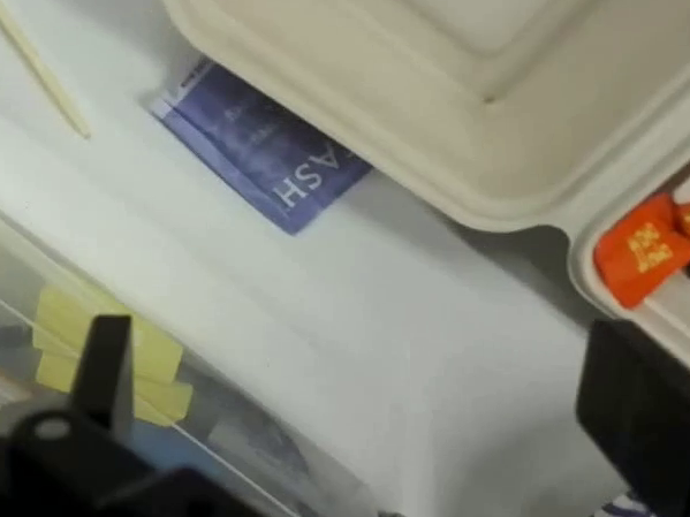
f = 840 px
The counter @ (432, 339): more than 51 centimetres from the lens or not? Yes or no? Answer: no
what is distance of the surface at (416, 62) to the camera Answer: 29.7 centimetres
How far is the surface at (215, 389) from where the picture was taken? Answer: 37.9 centimetres
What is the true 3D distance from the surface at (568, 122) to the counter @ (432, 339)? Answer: 11.0 centimetres
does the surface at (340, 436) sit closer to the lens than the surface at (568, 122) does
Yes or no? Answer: no
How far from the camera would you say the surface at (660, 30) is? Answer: 27.9 centimetres
